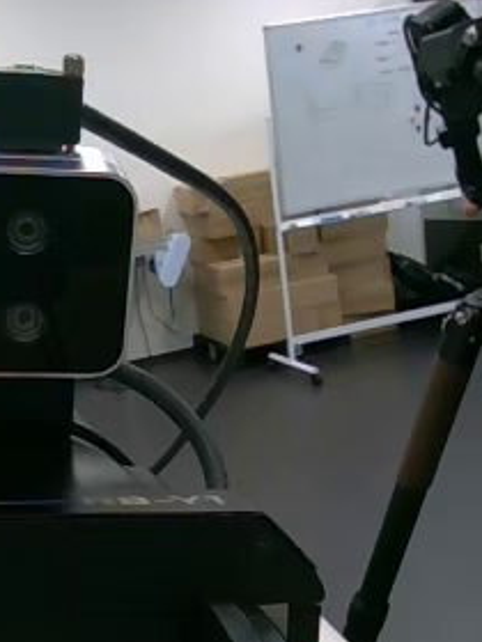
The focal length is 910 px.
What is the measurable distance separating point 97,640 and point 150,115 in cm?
502.8

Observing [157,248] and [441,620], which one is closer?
[441,620]

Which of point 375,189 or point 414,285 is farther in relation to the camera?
point 414,285

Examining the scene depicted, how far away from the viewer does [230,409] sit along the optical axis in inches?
173.28

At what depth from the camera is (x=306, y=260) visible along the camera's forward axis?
4888 millimetres

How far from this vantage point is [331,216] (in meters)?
4.759

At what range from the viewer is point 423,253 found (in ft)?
17.227

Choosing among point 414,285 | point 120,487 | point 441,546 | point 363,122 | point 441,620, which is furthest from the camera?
point 414,285

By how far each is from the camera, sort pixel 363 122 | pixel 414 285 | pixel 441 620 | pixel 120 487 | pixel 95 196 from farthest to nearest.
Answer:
pixel 414 285 > pixel 363 122 > pixel 441 620 > pixel 120 487 > pixel 95 196

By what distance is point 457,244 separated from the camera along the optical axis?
504.5 centimetres

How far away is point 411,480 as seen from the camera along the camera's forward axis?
112.7 centimetres

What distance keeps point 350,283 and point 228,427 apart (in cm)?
125.3

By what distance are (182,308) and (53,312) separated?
5.081 m

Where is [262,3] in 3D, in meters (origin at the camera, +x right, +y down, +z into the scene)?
(0.091, -1.676, 5.244)

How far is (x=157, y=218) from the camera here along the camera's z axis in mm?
4872

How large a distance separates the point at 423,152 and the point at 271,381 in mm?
1355

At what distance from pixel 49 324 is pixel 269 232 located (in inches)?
184.86

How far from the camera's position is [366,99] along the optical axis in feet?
15.594

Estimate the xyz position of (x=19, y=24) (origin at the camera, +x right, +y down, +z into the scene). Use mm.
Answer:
(-1148, -1516, 4827)

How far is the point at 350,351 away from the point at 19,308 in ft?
16.662

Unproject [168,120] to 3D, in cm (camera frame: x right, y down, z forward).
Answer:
(-40.2, -105.8, 507.4)

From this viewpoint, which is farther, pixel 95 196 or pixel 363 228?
pixel 363 228

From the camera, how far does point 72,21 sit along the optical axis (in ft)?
16.111
